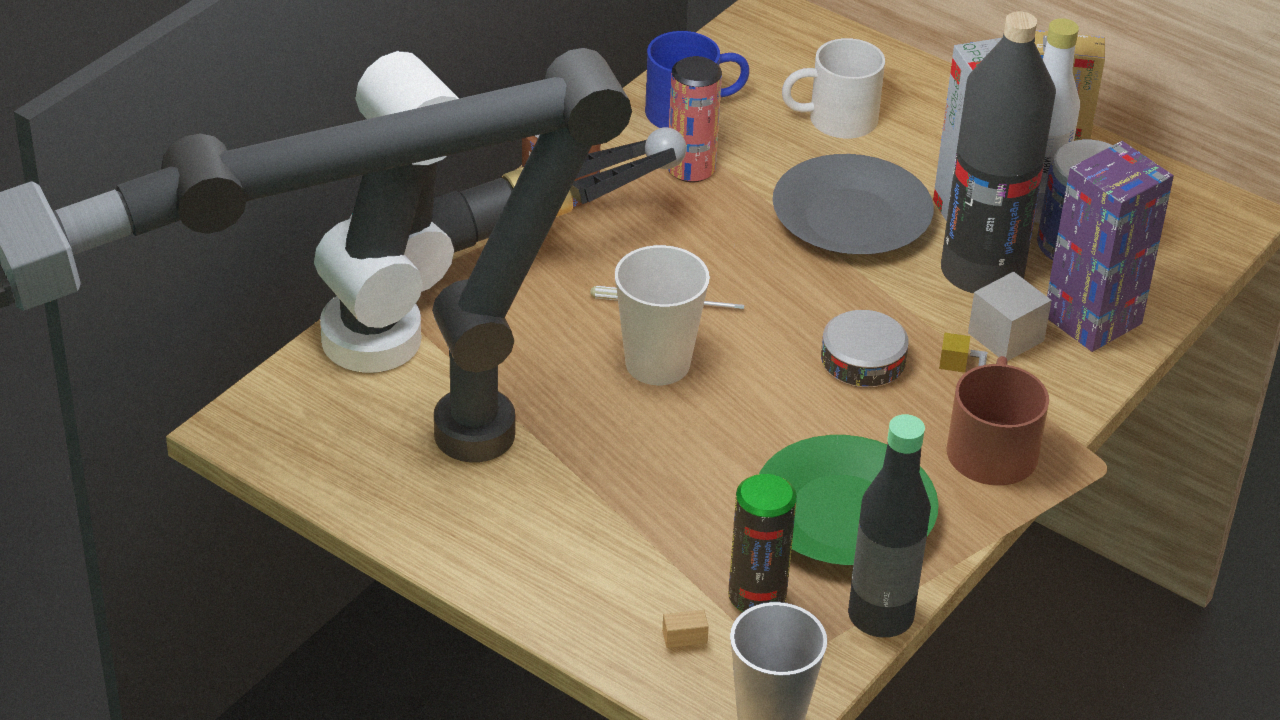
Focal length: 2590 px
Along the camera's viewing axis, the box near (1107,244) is 2.53 m out.
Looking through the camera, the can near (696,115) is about 2.74 m away.
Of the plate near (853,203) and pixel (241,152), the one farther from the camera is the plate near (853,203).
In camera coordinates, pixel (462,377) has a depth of 2.41 m.
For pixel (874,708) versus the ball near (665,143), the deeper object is pixel (874,708).
